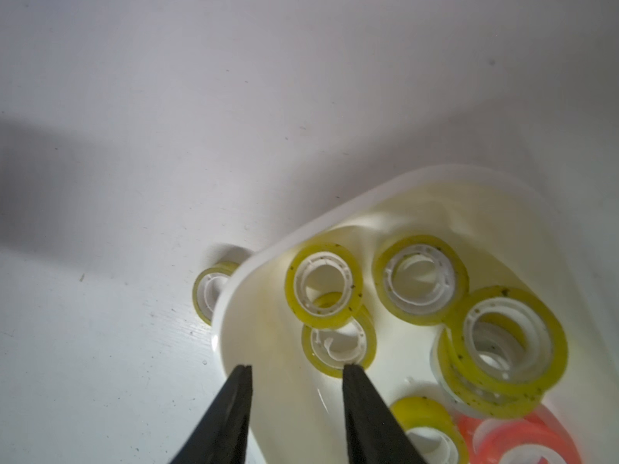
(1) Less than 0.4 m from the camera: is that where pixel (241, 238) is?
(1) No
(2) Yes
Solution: 2
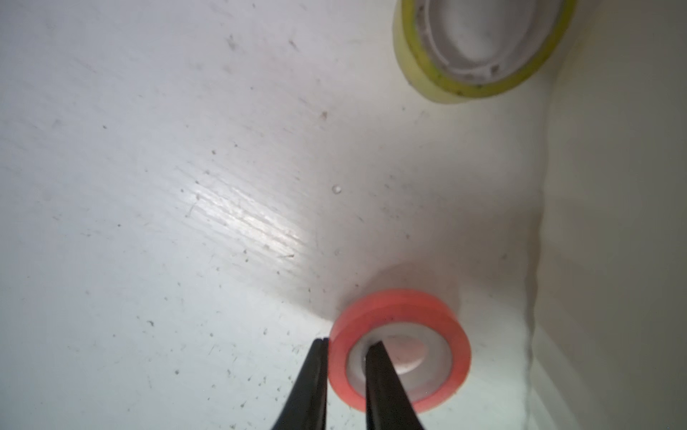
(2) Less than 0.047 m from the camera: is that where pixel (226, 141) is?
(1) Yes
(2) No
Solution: 2
